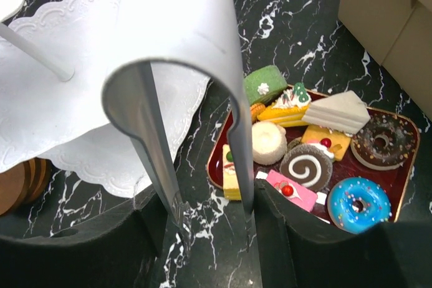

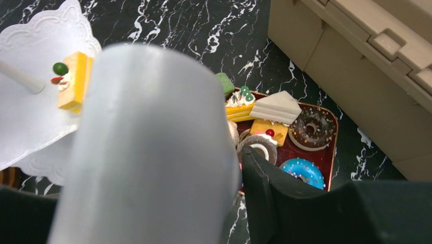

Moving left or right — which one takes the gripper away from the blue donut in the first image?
left

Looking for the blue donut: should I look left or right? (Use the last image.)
right

